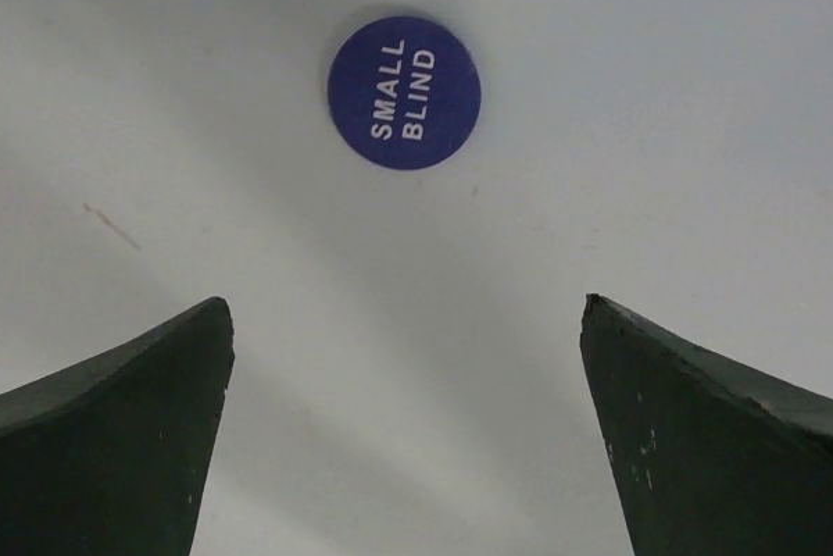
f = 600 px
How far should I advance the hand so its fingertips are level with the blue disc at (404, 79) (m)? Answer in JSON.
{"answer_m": 0.072}

